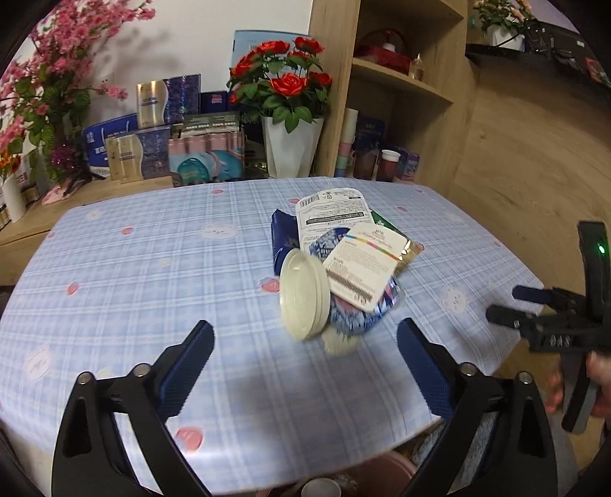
Which of the spot at pixel (281, 341) and the white vase located at (292, 147) is at the greater distance from the camera?
a. the spot at pixel (281, 341)
b. the white vase located at (292, 147)
b
Which is more close to camera, the spot at pixel (349, 138) or the spot at pixel (437, 240)?
a. the spot at pixel (437, 240)
b. the spot at pixel (349, 138)
a
The spot at pixel (397, 212) or the spot at pixel (317, 289): which one is nearer the camera?
a. the spot at pixel (397, 212)
b. the spot at pixel (317, 289)
b
Depth to the spot at pixel (408, 278), please.
a. 225 millimeters
b. 344 millimeters
b
